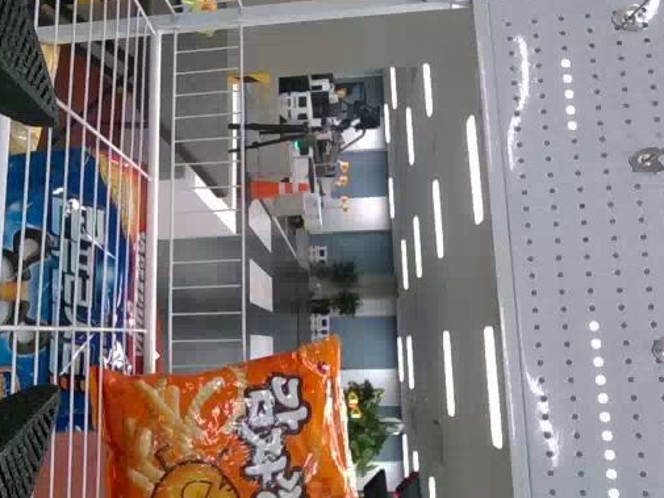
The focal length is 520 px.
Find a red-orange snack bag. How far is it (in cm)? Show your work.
Pixel: (222, 450)
Edge pixels: (107, 470), (346, 434)
Size in the image = sqrt((346 - 107)^2 + (470 - 434)^2) = 242 px
Real size: about 21.0 cm
Depth = focal length * real size / size in the image = 520 * 21.0 / 242 = 45.1 cm
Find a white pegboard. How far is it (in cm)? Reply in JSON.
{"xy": [584, 88], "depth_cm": 49.6}
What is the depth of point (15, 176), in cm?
47.5
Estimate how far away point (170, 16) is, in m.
0.573
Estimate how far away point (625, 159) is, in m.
0.481
